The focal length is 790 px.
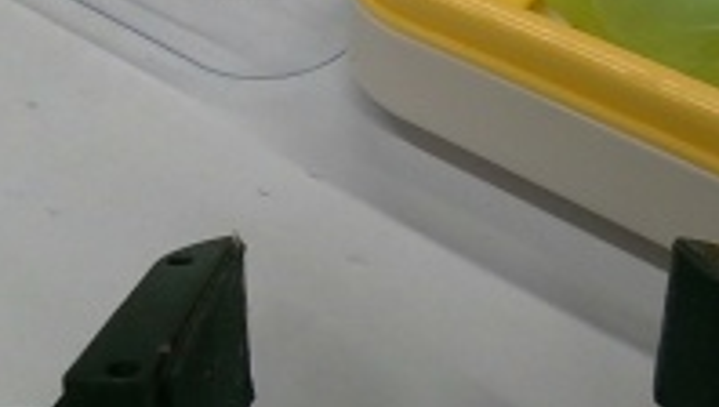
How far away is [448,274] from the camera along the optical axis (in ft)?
0.44

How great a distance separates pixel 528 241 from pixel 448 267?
0.02 metres

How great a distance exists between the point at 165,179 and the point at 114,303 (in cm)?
2.7

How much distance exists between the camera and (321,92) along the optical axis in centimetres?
16.4

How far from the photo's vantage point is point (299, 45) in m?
0.17

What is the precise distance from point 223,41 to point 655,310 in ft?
0.34

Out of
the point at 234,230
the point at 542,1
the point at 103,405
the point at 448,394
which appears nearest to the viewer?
the point at 103,405

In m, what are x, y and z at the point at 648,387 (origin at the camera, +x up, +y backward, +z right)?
(-0.029, -0.121, 0.046)

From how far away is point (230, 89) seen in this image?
6.46 inches

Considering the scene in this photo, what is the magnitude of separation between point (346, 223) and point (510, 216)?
3.0 centimetres

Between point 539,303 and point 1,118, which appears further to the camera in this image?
point 1,118

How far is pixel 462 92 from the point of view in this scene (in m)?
0.13

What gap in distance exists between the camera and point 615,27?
12.9 cm

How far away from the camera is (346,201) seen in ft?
0.48

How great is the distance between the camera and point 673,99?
4.37 inches

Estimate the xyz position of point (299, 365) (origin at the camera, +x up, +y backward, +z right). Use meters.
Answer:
(-0.026, -0.124, -0.009)

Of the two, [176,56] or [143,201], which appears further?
[176,56]

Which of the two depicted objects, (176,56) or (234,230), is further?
(176,56)

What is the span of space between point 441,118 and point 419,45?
0.59 inches

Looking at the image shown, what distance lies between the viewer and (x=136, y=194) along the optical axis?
0.481 feet

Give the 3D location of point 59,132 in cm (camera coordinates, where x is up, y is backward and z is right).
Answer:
(1.3, -15.7, -5.8)

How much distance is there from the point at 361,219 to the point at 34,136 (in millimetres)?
66

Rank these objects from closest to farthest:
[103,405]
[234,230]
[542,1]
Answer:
1. [103,405]
2. [234,230]
3. [542,1]
